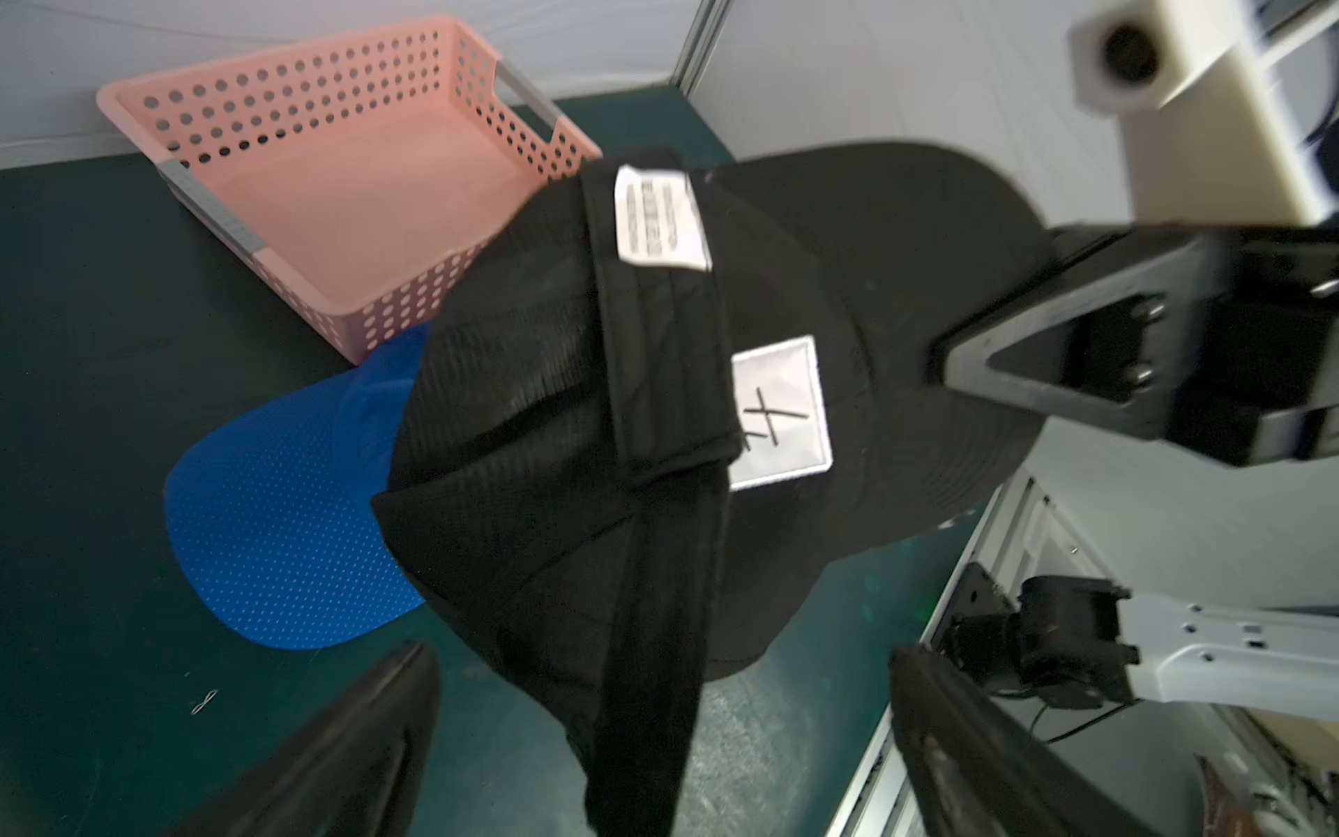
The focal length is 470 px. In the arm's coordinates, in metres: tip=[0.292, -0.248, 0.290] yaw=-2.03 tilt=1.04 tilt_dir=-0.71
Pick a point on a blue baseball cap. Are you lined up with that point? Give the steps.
Blue baseball cap: pixel (286, 562)
Spot straight below the gripper: (662, 669)
Gap right in the image ≈ -0.134 m
Gap up in the image ≈ 0.059 m
Image right, in the arm's axes = (cos(yaw), sin(yaw)) = (cos(-2.03), sin(-2.03)) = (-0.443, -0.896)
Image up, in the arm's axes = (-sin(yaw), cos(yaw)) = (0.896, -0.443)
Move = gap right · image right + gap up · image up = -0.134 · (-0.443, -0.896) + 0.059 · (0.896, -0.443) = (0.112, 0.094) m
Goal = tip + move = (0.292, -0.248) + (0.112, 0.094) = (0.404, -0.154) m
Length of the move = √(0.112² + 0.094²) = 0.146 m
Lined up (within 0.02 m)? 0.146 ≥ 0.02, so no
